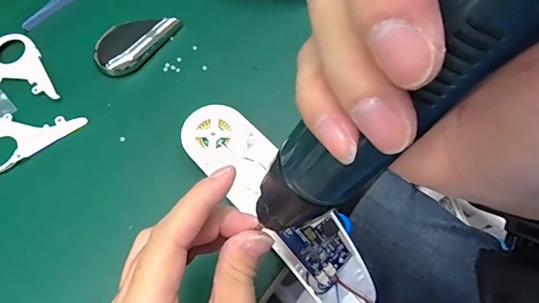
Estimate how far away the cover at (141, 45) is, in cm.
39.1
